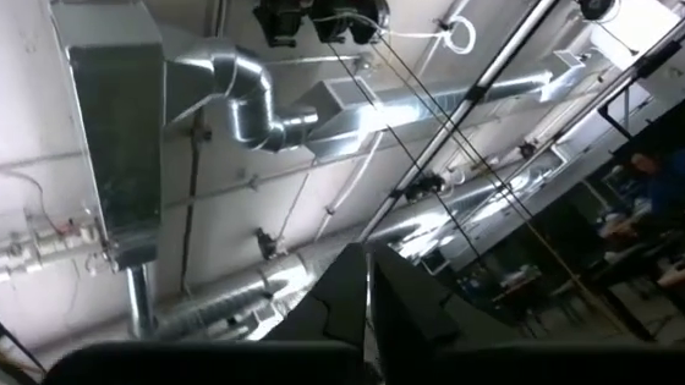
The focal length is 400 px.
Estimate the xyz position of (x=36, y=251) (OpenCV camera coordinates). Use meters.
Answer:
(-1.644, 0.315, 2.086)

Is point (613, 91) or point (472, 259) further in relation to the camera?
point (472, 259)

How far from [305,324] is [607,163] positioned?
4.43 meters

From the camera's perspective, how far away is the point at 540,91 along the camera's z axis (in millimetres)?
3237

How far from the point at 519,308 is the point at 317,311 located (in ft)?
17.75

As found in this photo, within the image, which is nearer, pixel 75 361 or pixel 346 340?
pixel 75 361

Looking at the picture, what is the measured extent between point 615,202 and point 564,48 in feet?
4.63

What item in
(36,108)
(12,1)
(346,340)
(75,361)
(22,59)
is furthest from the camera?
(36,108)

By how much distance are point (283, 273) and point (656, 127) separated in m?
3.47

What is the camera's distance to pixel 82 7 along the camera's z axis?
123.5cm

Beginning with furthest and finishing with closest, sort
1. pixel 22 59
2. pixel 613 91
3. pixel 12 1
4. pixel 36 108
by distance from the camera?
pixel 613 91, pixel 36 108, pixel 22 59, pixel 12 1

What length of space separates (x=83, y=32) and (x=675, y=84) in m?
4.03

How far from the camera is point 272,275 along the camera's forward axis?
153.12 inches

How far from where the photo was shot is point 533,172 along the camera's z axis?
4378 mm

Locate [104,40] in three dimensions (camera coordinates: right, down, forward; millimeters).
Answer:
(-745, -475, 1222)

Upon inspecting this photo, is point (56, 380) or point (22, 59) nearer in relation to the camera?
point (56, 380)

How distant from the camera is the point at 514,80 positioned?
119.26 inches

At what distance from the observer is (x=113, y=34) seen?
1.25m

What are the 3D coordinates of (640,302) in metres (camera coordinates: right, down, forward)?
(2.637, 0.975, 3.577)

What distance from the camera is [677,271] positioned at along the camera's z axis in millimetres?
2323

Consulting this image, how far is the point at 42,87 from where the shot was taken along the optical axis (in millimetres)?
1415

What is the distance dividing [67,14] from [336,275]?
1520 mm

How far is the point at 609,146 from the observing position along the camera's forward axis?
3.74 metres
